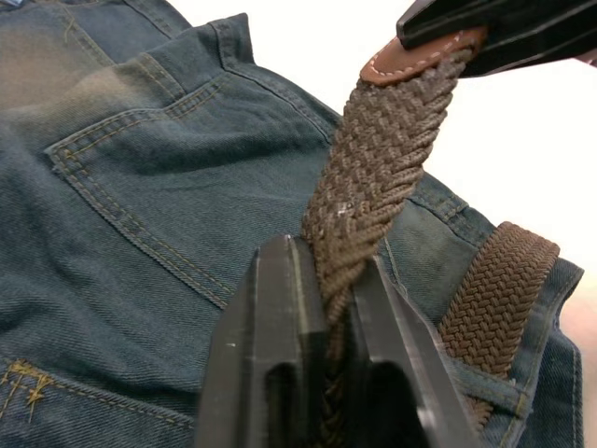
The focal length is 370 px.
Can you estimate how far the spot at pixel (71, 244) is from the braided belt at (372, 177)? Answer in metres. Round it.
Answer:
approximately 0.16 metres
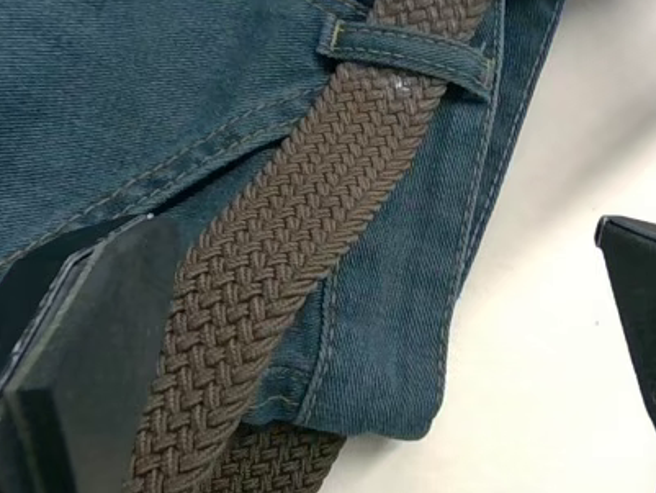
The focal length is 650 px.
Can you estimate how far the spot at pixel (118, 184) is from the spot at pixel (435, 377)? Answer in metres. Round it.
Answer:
approximately 0.10 metres
